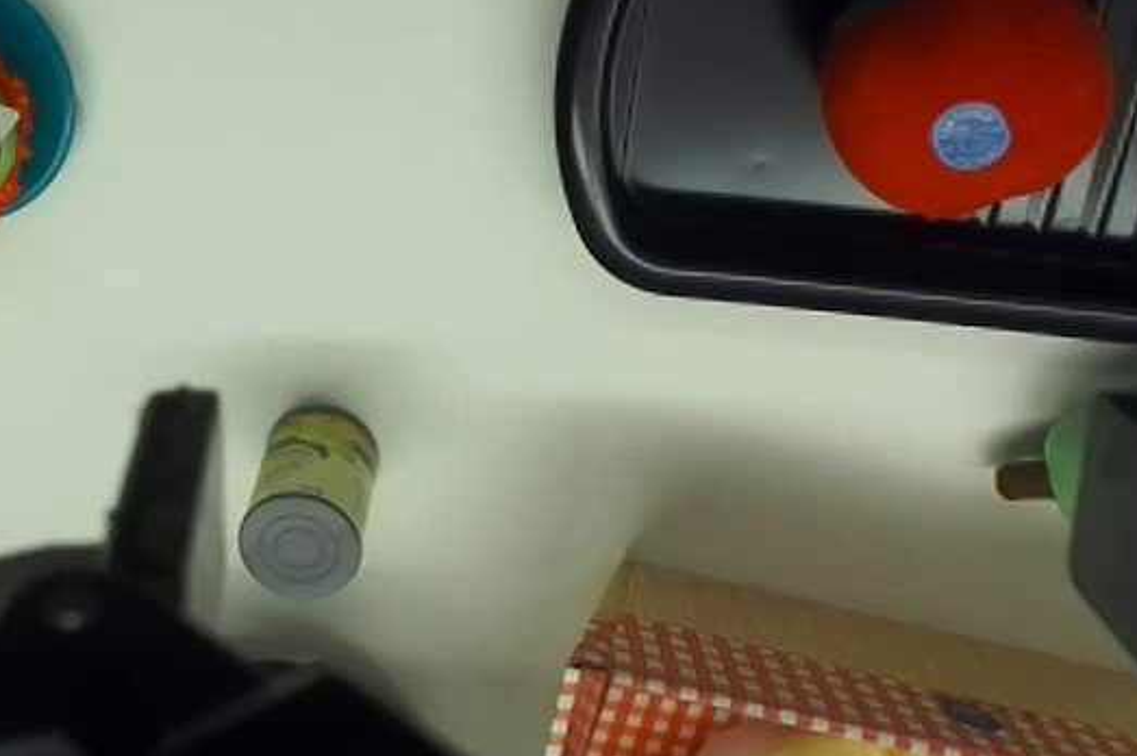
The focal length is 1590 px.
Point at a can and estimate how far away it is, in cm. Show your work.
Location: (305, 520)
Opposite edges: (291, 597), (325, 404)
Span in the image = sqrt((325 - 291)^2 + (597 - 404)^2) = 196 px
True span ≈ 7.3 cm
Depth = focal length * true span / span in the image = 1590 * 7.3 / 196 = 59.2 cm
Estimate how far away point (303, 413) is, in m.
0.595
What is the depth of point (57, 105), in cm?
55.2
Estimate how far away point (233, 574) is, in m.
0.637
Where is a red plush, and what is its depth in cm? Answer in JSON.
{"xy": [972, 68], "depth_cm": 44.4}
